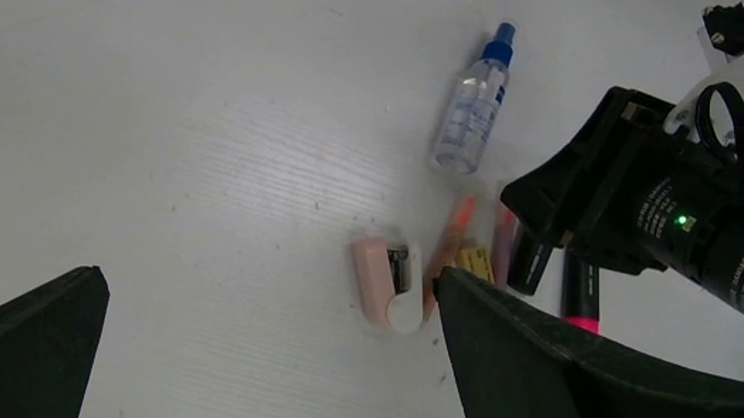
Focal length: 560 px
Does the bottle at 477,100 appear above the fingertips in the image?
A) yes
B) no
A
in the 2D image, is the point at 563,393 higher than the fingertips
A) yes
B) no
B
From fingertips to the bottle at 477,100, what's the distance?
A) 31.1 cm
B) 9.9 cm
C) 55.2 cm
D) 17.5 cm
A
